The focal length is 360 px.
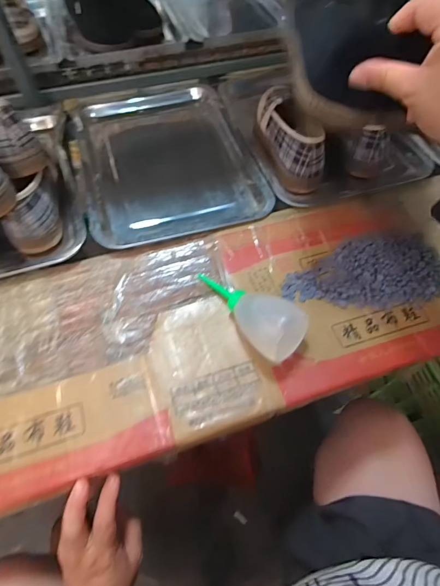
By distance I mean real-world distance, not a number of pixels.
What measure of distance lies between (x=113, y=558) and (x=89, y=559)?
2.3cm

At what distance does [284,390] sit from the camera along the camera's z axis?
15.27 inches

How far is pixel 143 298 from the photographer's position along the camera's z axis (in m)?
0.45

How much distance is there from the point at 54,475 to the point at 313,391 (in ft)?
0.91

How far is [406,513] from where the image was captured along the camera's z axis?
1.545 ft

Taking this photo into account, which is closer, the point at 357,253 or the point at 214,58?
the point at 357,253

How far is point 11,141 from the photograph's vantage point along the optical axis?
42.0 centimetres

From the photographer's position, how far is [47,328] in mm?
427

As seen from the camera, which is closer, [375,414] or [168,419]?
[168,419]

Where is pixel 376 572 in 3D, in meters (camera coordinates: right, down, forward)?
(0.130, 0.231, 0.295)

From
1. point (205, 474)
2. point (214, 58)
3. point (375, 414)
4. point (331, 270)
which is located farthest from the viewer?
point (205, 474)

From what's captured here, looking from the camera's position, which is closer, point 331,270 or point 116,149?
point 331,270

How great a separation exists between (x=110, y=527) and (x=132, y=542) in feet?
0.18

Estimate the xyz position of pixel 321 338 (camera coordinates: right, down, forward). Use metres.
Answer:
(0.121, 0.054, 0.424)

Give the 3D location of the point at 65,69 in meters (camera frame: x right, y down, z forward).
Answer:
(-0.323, -0.469, 0.746)

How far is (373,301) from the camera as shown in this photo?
450 mm

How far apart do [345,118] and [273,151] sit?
10.20 inches

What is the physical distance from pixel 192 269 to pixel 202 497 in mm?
694

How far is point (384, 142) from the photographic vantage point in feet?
1.73

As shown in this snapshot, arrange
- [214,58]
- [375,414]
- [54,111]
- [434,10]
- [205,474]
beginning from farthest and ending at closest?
[205,474] > [214,58] > [54,111] > [375,414] > [434,10]

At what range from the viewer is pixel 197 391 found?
38.9 cm

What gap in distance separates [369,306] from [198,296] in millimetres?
215

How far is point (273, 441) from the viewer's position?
907 mm
